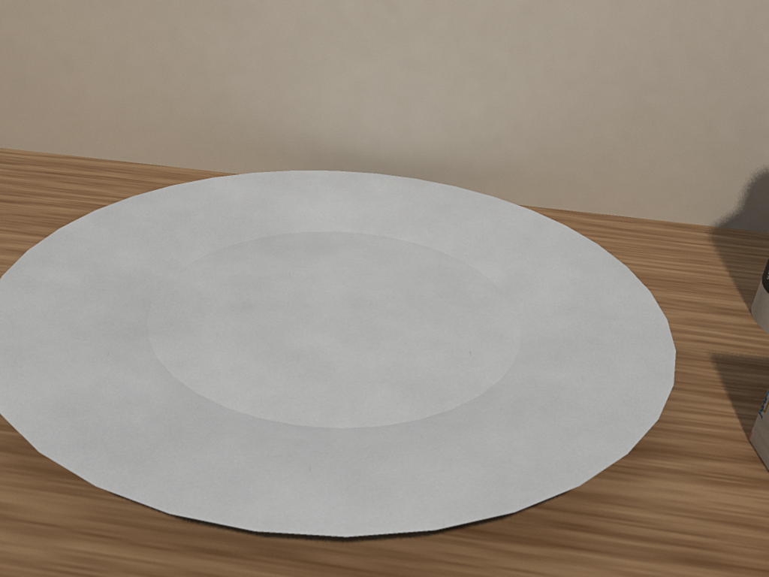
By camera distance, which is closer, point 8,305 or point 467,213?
point 8,305

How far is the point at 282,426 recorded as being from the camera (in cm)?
23.0

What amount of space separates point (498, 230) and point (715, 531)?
0.180 meters

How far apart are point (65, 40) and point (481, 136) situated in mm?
235

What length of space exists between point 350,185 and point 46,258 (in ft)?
0.513

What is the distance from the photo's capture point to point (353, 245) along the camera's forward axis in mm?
348

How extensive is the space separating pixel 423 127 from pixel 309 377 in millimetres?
196

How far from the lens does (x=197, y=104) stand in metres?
0.413

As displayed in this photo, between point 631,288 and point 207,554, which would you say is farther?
point 631,288

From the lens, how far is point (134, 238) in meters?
0.323

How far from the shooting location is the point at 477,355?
0.273 metres

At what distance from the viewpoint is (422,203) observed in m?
0.378

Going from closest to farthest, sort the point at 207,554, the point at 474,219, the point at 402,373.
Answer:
1. the point at 207,554
2. the point at 402,373
3. the point at 474,219

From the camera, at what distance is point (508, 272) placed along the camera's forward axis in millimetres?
328

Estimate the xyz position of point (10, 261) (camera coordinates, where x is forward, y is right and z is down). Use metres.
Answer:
(0.321, -0.163, -0.012)

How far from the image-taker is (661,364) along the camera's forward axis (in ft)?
0.838

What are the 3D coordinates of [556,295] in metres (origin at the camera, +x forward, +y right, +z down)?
(0.306, 0.071, 0.003)

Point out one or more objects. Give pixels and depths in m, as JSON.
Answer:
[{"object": "plate", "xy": [329, 353], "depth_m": 0.268}]
